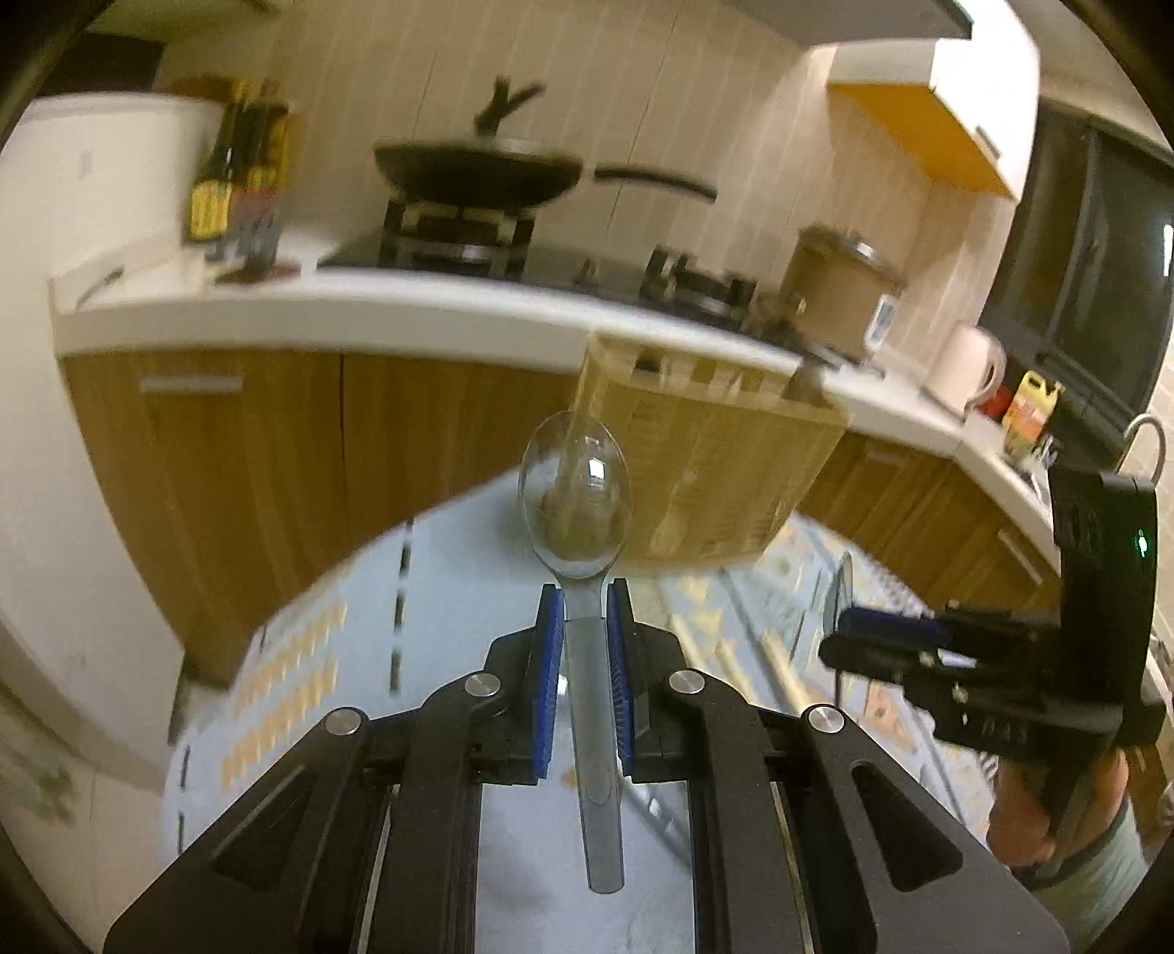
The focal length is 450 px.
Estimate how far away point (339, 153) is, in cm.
60.7
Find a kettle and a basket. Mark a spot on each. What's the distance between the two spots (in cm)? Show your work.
Kettle: pixel (968, 369), depth ≈ 79.1 cm
Basket: pixel (723, 455), depth ≈ 26.3 cm
Offset across the image ≈ 90.2 cm
Depth offset = 79.1 − 26.3 = 52.8 cm
Total distance = √(offset across the image² + depth offset²) = √(90.2² + 52.8²) = 104.5 cm
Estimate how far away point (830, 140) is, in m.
0.780
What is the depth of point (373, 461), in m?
0.439
